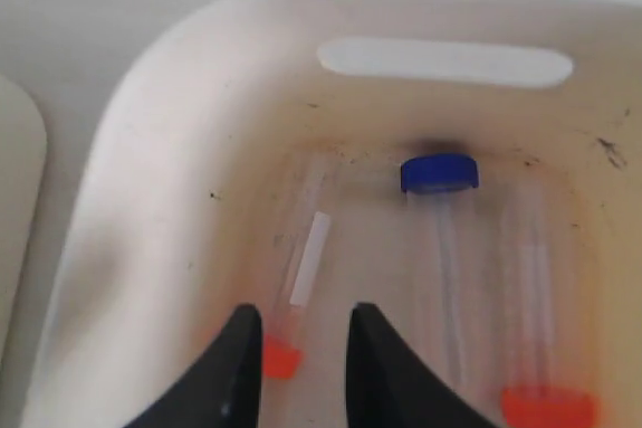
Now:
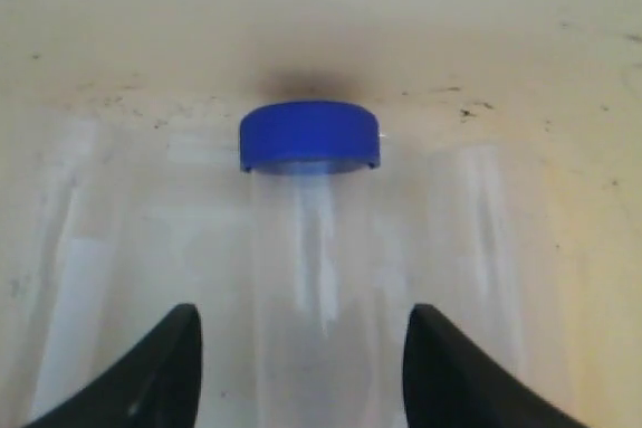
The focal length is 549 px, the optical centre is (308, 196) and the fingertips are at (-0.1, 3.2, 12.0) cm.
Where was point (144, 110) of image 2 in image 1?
[346, 153]
